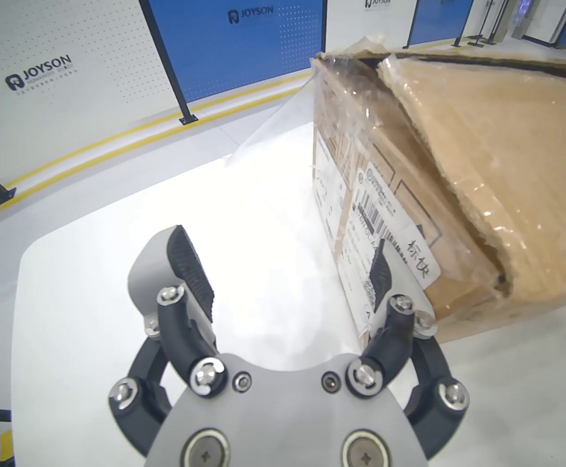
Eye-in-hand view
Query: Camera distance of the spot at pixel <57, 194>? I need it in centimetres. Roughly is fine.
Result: Estimated at 136 centimetres.
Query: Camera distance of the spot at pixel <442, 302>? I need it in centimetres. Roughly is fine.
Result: Estimated at 8 centimetres.
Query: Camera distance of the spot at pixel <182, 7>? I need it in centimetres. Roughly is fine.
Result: Estimated at 131 centimetres.
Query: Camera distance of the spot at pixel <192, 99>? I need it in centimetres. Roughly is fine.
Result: Estimated at 175 centimetres.
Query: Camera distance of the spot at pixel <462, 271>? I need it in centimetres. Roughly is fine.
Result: Estimated at 7 centimetres.
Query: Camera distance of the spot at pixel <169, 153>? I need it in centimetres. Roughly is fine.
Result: Estimated at 154 centimetres.
